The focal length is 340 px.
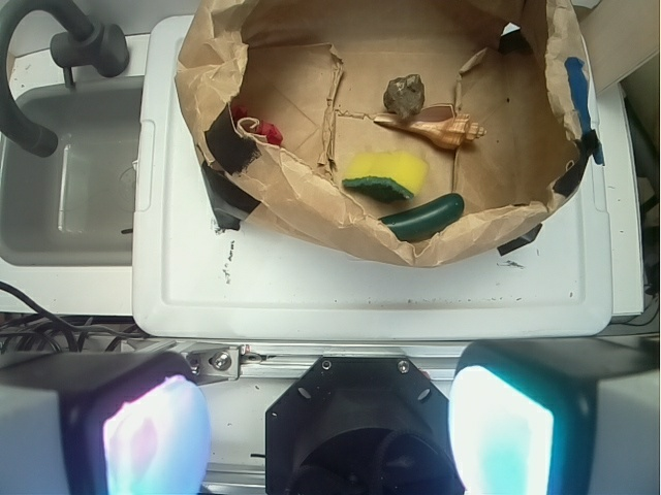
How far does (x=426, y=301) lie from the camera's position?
0.896ft

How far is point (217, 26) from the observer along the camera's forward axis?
0.189 metres

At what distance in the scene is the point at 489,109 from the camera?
10.95 inches

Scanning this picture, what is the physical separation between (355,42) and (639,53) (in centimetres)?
23.1

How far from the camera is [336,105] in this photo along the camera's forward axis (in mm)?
284

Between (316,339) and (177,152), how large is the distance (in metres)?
0.199

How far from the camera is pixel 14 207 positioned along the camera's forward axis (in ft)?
1.087

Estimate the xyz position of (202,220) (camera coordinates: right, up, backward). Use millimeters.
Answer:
(-94, 27, -287)

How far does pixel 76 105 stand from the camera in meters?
0.344

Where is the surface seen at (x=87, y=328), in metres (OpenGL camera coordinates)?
(-0.211, -0.071, -0.305)

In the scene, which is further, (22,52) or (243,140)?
(22,52)

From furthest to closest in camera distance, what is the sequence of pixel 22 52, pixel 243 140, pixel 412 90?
pixel 22 52
pixel 412 90
pixel 243 140

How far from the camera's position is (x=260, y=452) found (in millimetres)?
280

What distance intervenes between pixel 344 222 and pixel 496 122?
20.5 cm

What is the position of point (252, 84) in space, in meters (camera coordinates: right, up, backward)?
(-0.053, 0.146, -0.290)

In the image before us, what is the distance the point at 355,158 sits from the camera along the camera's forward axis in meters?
0.273

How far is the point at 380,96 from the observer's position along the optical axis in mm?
284

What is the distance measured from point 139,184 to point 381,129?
21.2 cm

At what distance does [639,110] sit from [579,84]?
0.197m

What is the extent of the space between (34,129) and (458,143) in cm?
31.8

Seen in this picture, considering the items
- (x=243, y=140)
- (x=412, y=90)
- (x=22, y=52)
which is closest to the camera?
(x=243, y=140)

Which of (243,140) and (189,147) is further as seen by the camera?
(189,147)
